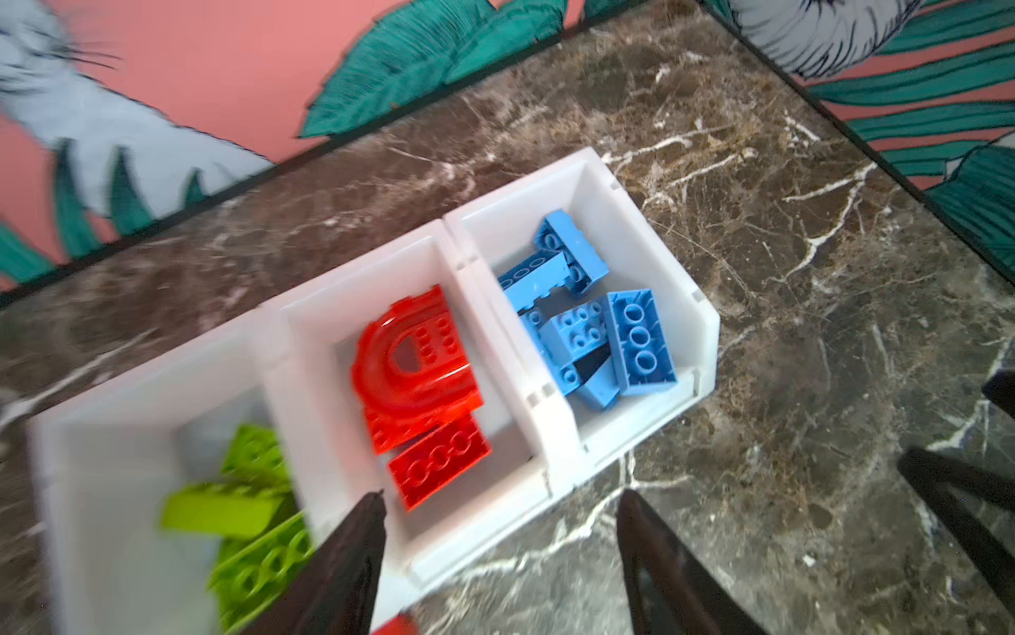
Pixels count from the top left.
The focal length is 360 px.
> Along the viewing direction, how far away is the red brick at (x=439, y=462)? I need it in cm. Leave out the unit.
23.7
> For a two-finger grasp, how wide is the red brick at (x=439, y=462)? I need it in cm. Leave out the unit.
3.2
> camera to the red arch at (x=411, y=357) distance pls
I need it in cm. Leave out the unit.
25.5
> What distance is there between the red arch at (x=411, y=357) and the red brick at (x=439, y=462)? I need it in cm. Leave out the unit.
6.9
